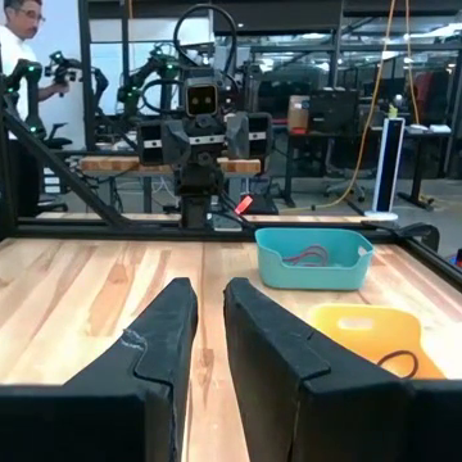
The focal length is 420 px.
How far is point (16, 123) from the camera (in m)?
0.731
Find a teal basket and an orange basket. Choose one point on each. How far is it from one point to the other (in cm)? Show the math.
Teal basket: pixel (286, 276), depth ~ 56.3 cm
Orange basket: pixel (377, 331), depth ~ 39.7 cm
Difference in the image plane ~ 5.5 cm
Depth difference = 56.3 - 39.7 = 16.6 cm
Distance = sqrt(difference in the image plane**2 + depth difference**2) = sqrt(5.5**2 + 16.6**2) = 17.5 cm
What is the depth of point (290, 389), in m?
0.064
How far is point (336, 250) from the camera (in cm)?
63.0
